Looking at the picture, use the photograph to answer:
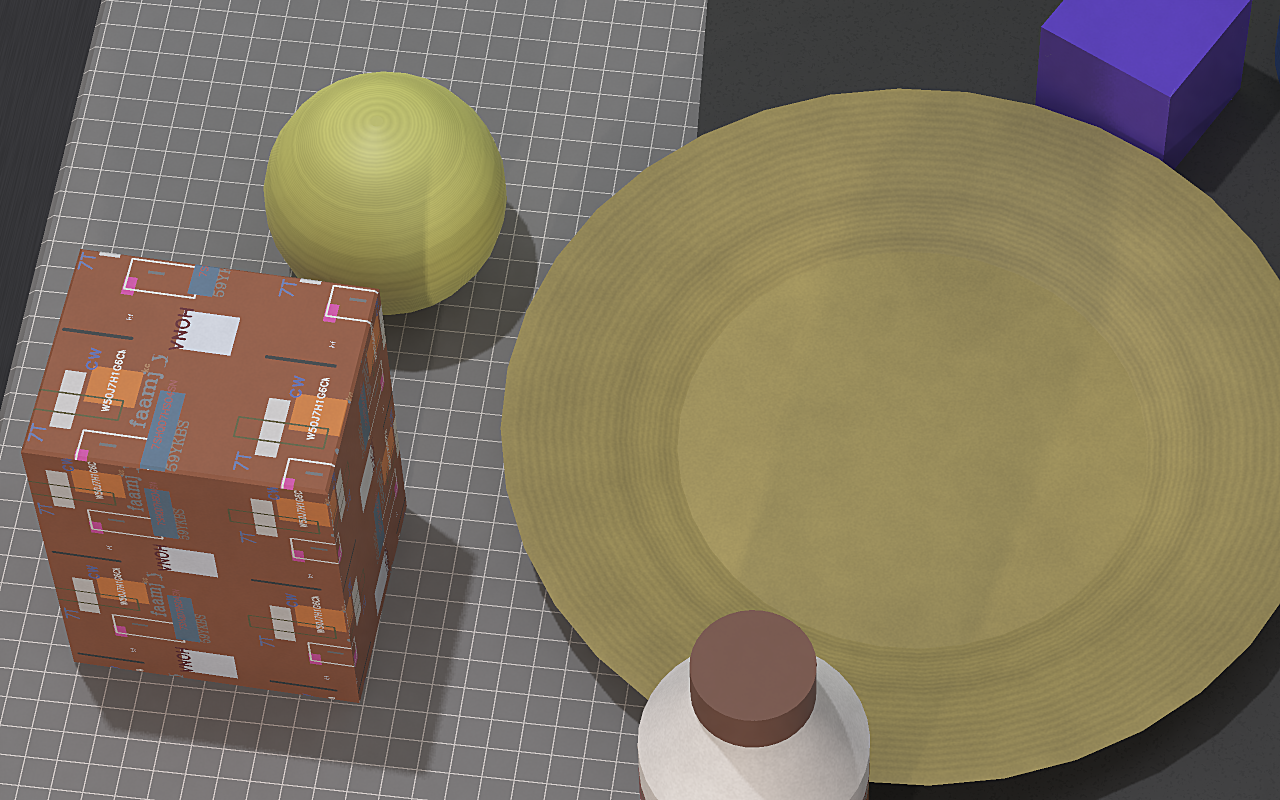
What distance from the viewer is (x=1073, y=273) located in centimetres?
130.6

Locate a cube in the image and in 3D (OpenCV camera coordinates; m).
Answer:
(1144, 67), at (0.139, -0.092, 1.299)

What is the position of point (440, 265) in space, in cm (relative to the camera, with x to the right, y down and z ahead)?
(-5.4, -3.6, 127.6)

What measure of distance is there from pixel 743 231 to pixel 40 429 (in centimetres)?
23.4

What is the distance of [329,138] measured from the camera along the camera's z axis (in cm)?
126.9

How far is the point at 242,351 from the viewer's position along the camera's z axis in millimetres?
1181

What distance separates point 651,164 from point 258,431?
21.2 centimetres

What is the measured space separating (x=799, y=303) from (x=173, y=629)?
0.662 ft

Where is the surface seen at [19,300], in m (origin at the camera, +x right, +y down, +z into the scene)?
(-0.269, -0.043, 2.046)

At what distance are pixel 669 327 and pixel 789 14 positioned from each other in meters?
0.119

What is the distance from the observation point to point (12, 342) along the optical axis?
2.034 metres

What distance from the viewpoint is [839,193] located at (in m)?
1.318

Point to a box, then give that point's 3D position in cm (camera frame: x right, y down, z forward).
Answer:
(218, 473), at (-10.4, 1.8, 116.2)

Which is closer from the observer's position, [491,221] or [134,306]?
[134,306]

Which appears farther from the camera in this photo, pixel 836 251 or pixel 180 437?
pixel 836 251

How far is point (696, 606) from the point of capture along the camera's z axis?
4.092 feet

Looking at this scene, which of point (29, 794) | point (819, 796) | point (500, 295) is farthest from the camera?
point (500, 295)

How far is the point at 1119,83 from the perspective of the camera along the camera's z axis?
130.4 cm

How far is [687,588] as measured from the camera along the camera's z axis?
1.251 m
